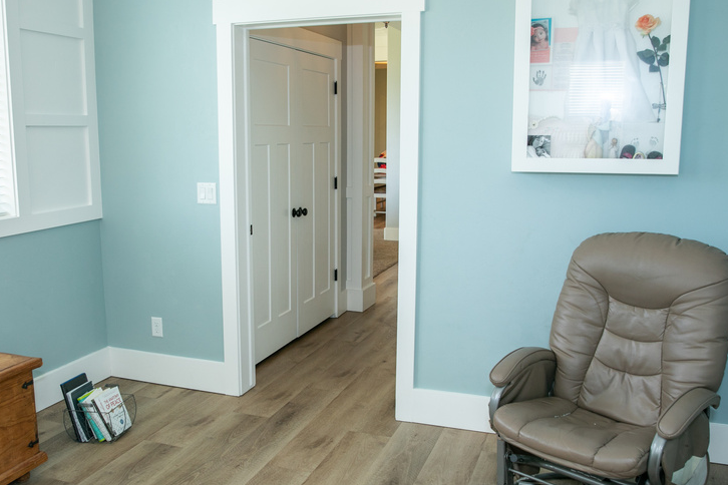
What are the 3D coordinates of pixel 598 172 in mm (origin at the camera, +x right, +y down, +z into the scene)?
(969, -288, 3155)

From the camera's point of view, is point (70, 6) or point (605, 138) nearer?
point (605, 138)

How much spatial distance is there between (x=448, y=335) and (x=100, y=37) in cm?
240

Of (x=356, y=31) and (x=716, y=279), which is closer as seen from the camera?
(x=716, y=279)

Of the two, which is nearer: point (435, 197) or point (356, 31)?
point (435, 197)

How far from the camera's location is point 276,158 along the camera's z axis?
4397mm

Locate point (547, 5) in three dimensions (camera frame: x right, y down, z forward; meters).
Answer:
(0.75, -0.97, 3.12)

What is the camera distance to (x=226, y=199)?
3.77 meters

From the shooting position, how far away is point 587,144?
124 inches

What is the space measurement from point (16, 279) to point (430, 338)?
2029 mm

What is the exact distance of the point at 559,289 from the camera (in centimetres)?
332

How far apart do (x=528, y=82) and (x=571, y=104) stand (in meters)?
0.20

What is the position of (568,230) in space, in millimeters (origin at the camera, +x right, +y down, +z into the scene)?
(880, -48, 3271)

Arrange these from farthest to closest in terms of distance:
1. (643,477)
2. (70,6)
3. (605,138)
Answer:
(70,6)
(605,138)
(643,477)

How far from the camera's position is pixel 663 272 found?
9.15 ft

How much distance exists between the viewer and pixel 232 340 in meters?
3.88

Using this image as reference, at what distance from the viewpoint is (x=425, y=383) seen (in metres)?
3.57

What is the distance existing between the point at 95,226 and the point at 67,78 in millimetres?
812

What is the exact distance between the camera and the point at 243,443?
10.9 feet

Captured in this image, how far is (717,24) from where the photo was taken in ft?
9.83

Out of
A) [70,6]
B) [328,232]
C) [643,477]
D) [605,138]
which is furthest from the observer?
[328,232]

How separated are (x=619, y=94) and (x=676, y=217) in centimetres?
56

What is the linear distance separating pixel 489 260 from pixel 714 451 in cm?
123
